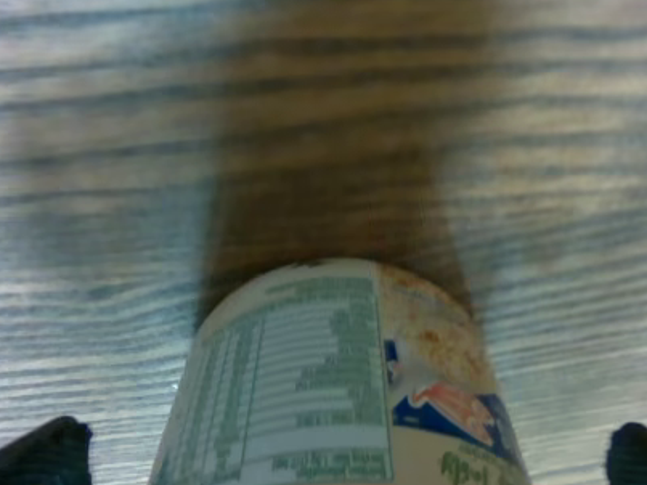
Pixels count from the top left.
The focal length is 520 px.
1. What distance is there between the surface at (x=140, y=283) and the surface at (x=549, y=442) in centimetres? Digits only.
12.0
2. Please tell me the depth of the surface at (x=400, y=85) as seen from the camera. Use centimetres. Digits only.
8.8
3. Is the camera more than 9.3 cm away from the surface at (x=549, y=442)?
Yes.
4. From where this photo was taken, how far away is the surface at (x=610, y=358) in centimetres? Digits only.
12.5
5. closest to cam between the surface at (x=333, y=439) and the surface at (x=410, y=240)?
surface at (x=333, y=439)
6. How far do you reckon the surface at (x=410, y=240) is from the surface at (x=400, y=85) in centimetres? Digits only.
3.2
